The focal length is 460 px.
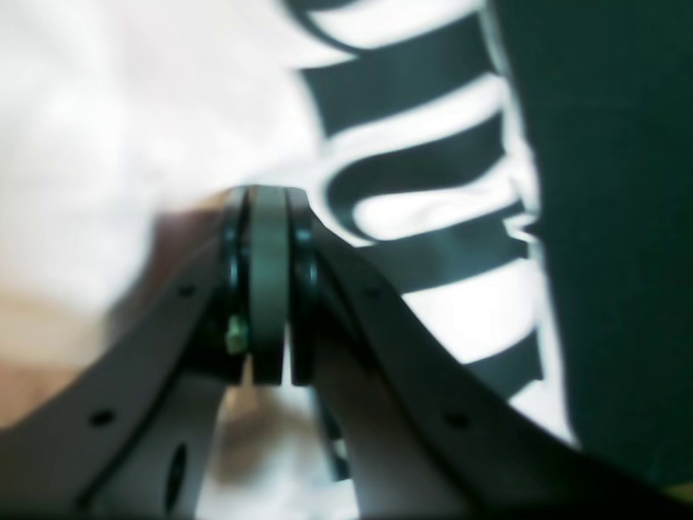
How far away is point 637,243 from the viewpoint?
0.572 feet

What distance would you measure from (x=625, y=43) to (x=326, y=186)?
0.338ft

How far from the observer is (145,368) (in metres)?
0.063

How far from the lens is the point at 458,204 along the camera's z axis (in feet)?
0.463

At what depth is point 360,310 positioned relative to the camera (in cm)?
7.9

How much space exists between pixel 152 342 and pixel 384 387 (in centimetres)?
3.6

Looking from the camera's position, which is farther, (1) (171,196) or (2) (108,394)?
(1) (171,196)

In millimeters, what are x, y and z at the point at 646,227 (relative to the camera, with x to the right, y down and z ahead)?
(101, -11, 173)

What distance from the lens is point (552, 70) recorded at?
14.9 cm

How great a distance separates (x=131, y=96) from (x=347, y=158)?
0.061 metres

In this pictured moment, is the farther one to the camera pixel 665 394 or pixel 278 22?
pixel 665 394

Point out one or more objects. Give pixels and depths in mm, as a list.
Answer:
- lettered fabric (410,164): 135 mm

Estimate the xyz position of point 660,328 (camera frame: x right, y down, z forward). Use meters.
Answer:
(0.115, 0.025, 0.188)

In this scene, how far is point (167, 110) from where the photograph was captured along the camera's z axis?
0.117m

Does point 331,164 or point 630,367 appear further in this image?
point 630,367

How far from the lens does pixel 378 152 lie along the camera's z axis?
0.132 metres

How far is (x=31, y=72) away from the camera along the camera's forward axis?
4.08 inches

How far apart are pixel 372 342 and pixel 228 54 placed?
0.294ft
